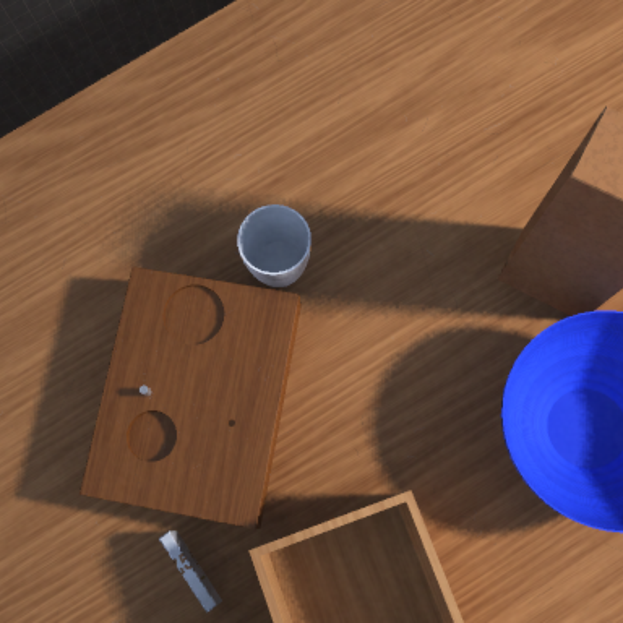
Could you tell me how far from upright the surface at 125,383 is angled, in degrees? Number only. 90
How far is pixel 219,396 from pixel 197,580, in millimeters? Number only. 119
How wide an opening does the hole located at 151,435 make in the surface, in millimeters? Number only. 34
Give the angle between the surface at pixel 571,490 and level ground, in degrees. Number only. 45
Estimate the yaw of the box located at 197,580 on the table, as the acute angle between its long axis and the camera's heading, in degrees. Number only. 32
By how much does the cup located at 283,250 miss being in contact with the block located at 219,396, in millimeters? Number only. 5
